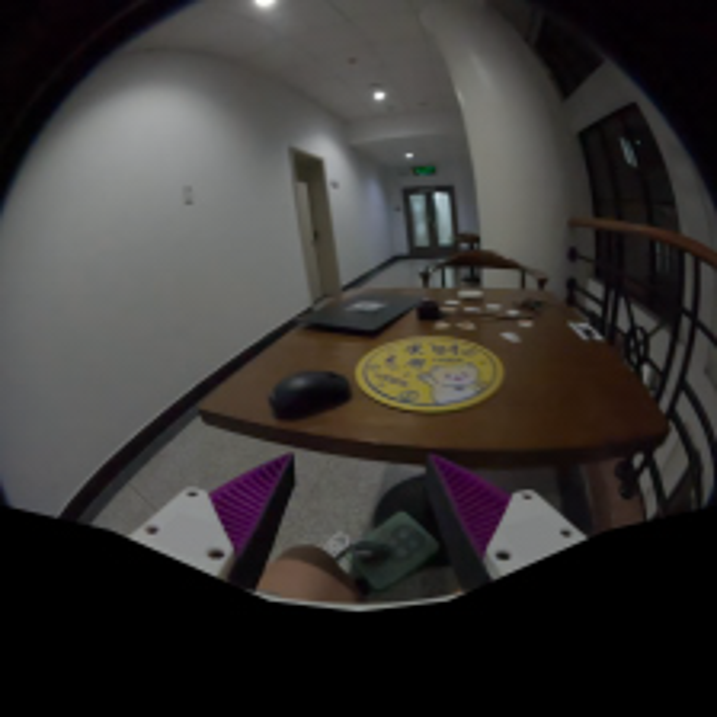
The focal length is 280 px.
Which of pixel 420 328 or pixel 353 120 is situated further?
pixel 353 120

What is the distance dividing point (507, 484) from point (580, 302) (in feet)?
4.071

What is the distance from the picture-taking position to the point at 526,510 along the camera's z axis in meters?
0.077

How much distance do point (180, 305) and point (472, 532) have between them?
207.1cm

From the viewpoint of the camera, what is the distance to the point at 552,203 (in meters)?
1.103

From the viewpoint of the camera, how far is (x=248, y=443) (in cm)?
138.7

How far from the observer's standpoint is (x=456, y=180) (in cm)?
562.1

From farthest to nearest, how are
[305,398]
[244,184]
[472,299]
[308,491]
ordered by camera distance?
1. [244,184]
2. [308,491]
3. [472,299]
4. [305,398]

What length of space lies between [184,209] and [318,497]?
2005 mm

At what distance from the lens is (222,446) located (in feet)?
4.478

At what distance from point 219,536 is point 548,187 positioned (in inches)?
71.29

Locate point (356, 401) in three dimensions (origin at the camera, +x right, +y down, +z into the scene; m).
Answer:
(-0.003, 0.054, 0.339)

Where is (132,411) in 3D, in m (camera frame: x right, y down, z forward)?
(-1.405, 0.334, 1.280)

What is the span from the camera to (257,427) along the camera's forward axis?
1.061 feet

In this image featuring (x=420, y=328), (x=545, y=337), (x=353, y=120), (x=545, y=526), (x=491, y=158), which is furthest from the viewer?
(x=353, y=120)

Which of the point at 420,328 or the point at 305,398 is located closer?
the point at 305,398

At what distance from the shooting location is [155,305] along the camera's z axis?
1431mm

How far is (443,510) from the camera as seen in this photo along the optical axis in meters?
0.101

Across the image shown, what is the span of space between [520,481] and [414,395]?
2.960 feet

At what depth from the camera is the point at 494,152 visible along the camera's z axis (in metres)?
1.200

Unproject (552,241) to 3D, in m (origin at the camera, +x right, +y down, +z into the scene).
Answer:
(1.107, -0.665, 1.213)

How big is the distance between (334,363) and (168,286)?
1695 millimetres

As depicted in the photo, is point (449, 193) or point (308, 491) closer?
point (308, 491)
